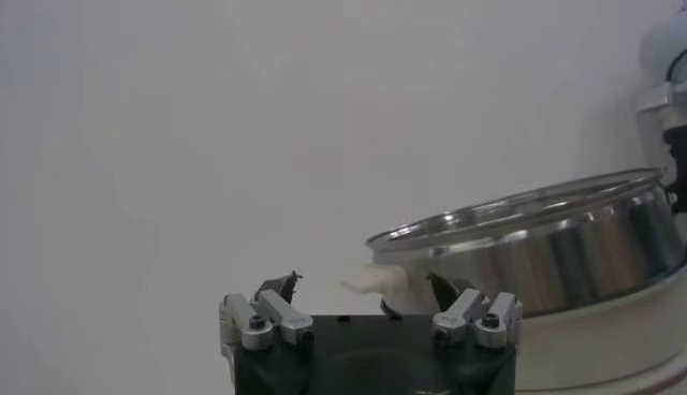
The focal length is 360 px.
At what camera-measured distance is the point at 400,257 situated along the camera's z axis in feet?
1.02

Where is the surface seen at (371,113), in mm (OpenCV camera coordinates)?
(55, -175, 688)

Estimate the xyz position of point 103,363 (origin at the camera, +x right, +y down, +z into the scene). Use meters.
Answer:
(-0.359, 0.239, 0.524)

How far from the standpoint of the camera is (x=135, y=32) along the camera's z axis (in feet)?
1.89

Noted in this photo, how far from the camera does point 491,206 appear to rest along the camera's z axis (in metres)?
0.51

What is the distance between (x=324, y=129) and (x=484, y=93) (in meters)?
0.38

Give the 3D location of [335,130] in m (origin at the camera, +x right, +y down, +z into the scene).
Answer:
(-0.015, -0.136, 0.662)

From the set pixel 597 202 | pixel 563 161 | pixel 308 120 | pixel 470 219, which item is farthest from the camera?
pixel 563 161

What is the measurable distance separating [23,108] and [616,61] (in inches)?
48.50

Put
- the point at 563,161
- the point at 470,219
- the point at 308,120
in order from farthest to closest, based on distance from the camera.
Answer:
the point at 563,161 > the point at 308,120 > the point at 470,219

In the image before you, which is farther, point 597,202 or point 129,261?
point 129,261

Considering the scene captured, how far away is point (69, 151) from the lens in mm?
533

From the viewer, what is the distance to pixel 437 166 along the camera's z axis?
0.73m

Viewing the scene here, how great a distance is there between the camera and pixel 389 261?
0.32 meters

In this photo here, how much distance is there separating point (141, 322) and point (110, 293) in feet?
0.21

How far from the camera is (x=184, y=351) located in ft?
1.82

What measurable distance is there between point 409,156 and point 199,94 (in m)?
0.40

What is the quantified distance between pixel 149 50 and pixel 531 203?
636 millimetres

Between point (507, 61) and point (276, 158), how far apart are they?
569mm

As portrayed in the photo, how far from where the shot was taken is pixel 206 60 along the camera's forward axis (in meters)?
0.60

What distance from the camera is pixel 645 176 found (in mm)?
265

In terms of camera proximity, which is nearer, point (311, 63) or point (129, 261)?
point (129, 261)
